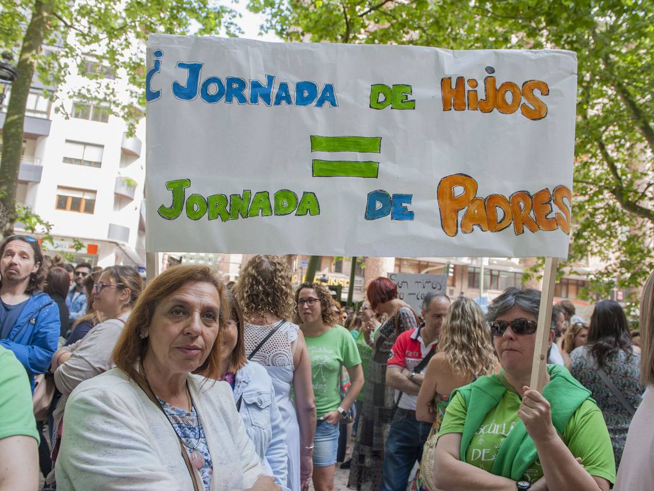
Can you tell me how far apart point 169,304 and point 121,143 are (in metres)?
34.6

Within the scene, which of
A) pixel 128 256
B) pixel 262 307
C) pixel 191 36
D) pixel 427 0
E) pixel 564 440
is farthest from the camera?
pixel 128 256

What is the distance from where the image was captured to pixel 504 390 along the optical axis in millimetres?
2562

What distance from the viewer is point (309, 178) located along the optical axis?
270 cm

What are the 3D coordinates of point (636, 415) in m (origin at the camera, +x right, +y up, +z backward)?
(1.05, -0.57, -1.93)

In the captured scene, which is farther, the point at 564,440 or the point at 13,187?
the point at 13,187

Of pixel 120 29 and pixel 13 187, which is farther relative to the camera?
pixel 120 29

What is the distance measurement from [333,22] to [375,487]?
913 centimetres

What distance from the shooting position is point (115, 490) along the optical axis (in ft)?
5.87

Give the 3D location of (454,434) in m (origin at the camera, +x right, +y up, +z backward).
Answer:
(0.57, -0.84, -2.56)

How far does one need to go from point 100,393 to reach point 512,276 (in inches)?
2074

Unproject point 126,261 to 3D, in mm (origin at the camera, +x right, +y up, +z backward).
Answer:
(-13043, -1012, -37577)

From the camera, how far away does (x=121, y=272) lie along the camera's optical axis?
4.15 meters

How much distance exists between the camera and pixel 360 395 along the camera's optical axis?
674 centimetres

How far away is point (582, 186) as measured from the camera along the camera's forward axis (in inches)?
543

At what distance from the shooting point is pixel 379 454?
5.12 m

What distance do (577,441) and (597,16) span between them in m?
7.98

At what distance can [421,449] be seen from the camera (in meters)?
4.51

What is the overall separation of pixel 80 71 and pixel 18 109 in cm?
354

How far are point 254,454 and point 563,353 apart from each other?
15.7ft

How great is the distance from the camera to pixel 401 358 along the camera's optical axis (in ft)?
15.7

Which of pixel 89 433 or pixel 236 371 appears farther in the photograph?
pixel 236 371

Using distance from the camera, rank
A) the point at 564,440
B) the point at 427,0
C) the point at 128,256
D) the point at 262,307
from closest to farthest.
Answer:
the point at 564,440 < the point at 262,307 < the point at 427,0 < the point at 128,256
